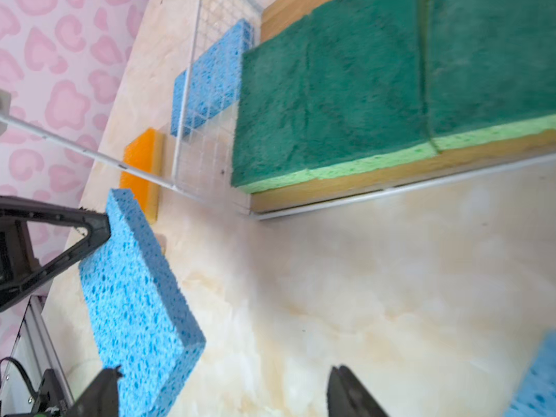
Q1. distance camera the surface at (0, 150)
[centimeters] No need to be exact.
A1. About 54 centimeters.

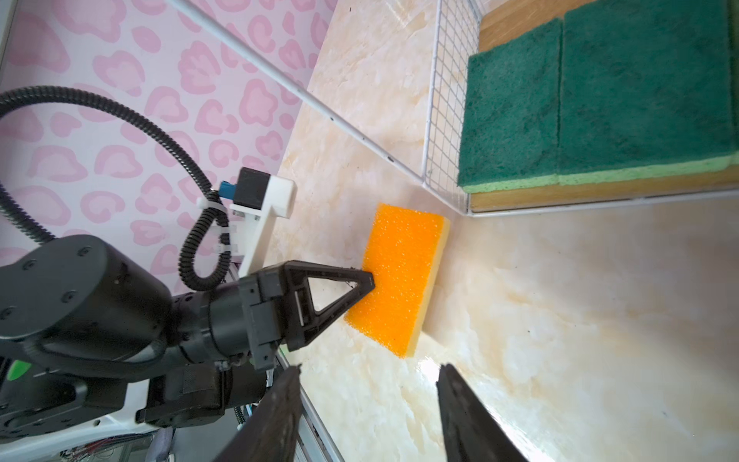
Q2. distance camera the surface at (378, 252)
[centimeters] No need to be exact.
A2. About 24 centimeters.

